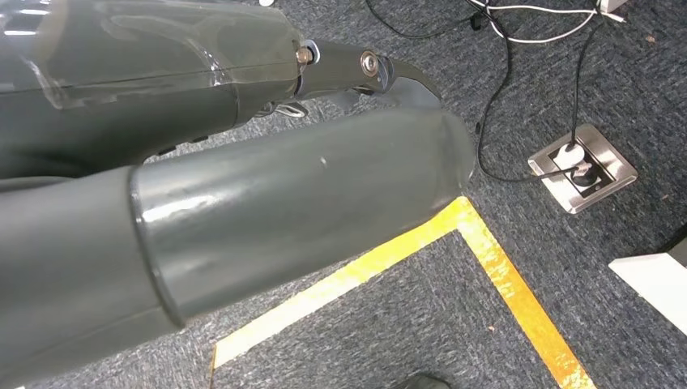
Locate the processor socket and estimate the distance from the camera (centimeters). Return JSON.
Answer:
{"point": null, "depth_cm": null}
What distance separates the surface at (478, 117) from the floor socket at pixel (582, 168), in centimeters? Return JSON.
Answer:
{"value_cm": 19.0}
